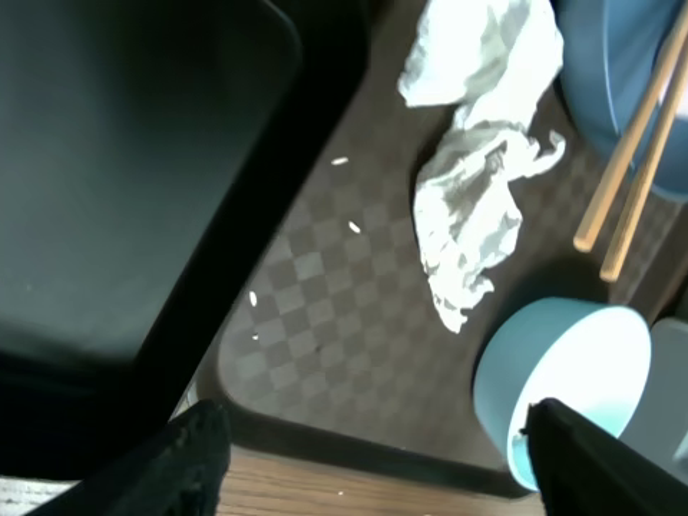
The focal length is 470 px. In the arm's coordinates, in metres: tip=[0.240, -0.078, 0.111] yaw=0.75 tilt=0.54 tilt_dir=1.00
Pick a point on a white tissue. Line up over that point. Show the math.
White tissue: pixel (483, 62)
Where the gripper would land: (250, 284)
Error right in the image ≈ 0.110 m
Error up in the image ≈ 0.079 m
Image right, in the arm's axes = (cos(yaw), sin(yaw)) = (cos(0.75), sin(0.75)) = (0.732, 0.682)
Image up, in the arm's axes = (-sin(yaw), cos(yaw)) = (-0.682, 0.732)
Move = error right · image right + error up · image up = 0.110 · (0.732, 0.682) + 0.079 · (-0.682, 0.732) = (0.027, 0.133) m
Goal = tip + move = (0.240, -0.078) + (0.027, 0.133) = (0.267, 0.055) m
Length of the move = √(0.027² + 0.133²) = 0.136 m
Already lined up (within 0.02 m)? 0.136 ≥ 0.02, so no
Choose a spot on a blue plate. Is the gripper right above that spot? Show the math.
Blue plate: pixel (595, 26)
Where the gripper would land: (250, 284)
Error right in the image ≈ 0.155 m
Error up in the image ≈ 0.095 m
Image right, in the arm's axes = (cos(yaw), sin(yaw)) = (cos(0.75), sin(0.75)) = (0.732, 0.682)
Image up, in the arm's axes = (-sin(yaw), cos(yaw)) = (-0.682, 0.732)
Move = error right · image right + error up · image up = 0.155 · (0.732, 0.682) + 0.095 · (-0.682, 0.732) = (0.049, 0.175) m
Goal = tip + move = (0.240, -0.078) + (0.049, 0.175) = (0.289, 0.097) m
Length of the move = √(0.049² + 0.175²) = 0.182 m
Lined up (within 0.02 m)? 0.182 ≥ 0.02, so no
